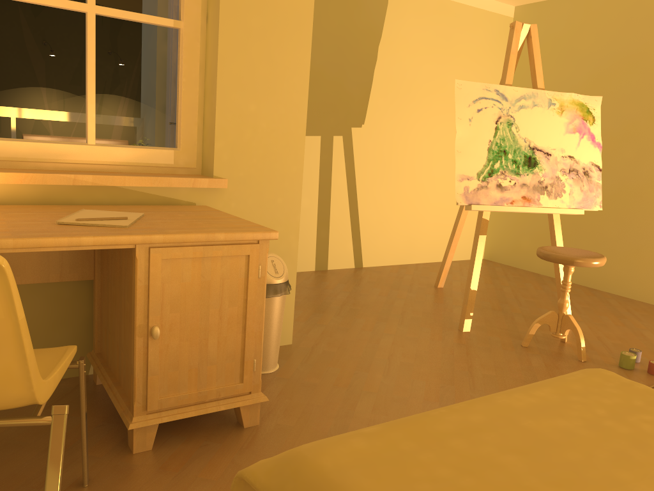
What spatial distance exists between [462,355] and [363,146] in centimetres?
223

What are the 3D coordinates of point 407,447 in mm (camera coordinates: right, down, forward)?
(165, 416, 1167)

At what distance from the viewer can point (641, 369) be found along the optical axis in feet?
9.57

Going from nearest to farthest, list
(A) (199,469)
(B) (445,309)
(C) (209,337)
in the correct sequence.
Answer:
1. (A) (199,469)
2. (C) (209,337)
3. (B) (445,309)

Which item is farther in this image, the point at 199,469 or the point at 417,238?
the point at 417,238

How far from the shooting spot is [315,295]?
3879mm

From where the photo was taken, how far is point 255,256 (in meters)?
1.92

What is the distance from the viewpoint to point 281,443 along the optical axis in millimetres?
1953

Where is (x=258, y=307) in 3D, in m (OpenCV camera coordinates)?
(-0.24, 0.21, 1.97)

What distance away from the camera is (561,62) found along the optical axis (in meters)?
4.89

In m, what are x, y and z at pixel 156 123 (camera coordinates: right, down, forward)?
(-0.75, -0.53, 2.48)

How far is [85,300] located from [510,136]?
248 centimetres

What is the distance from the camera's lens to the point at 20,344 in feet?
3.84

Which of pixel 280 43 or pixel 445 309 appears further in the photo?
pixel 445 309

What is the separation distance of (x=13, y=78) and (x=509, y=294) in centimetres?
351

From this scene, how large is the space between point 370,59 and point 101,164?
275 centimetres

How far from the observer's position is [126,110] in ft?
7.89

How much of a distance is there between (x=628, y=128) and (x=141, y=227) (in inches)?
159

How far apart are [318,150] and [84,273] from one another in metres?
2.51

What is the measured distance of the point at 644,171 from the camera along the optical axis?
434 cm

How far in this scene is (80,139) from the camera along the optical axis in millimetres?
2330

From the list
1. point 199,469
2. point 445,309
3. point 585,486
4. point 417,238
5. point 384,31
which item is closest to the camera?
point 585,486
